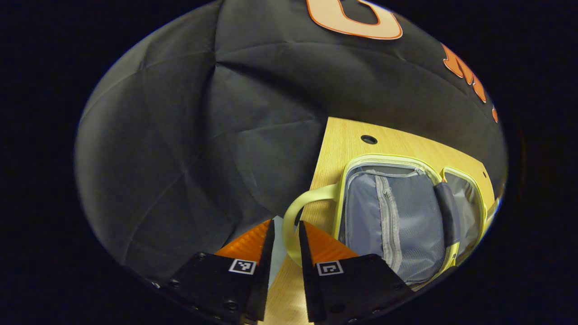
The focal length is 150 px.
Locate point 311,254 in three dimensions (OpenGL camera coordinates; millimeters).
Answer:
(16, -71, -82)

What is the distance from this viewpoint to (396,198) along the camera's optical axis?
0.657 feet

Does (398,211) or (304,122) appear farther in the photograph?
(304,122)

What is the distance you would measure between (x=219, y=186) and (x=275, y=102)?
0.487 m

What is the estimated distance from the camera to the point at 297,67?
0.363 metres

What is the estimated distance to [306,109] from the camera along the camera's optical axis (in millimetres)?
518

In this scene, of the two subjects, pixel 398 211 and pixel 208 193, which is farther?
pixel 208 193

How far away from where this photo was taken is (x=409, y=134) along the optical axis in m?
0.449

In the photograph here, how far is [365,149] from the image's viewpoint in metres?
0.384

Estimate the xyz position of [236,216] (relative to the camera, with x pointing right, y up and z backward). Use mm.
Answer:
(-300, -339, -752)

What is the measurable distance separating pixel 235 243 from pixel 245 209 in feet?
2.459

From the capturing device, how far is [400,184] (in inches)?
8.72

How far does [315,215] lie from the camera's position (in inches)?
7.85

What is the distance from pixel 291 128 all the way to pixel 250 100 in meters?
0.204

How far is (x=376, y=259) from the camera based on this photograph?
2.37 inches

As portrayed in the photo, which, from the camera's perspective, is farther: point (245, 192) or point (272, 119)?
point (245, 192)

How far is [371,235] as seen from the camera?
162mm

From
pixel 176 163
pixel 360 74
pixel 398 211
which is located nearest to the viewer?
pixel 398 211

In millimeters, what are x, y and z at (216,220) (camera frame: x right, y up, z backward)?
(-374, -328, -634)

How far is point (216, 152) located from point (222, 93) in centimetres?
28.2

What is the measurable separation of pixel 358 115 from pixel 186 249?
1045 millimetres

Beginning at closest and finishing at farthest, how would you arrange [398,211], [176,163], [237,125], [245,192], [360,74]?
[398,211]
[360,74]
[176,163]
[237,125]
[245,192]

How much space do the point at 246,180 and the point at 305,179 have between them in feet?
0.966
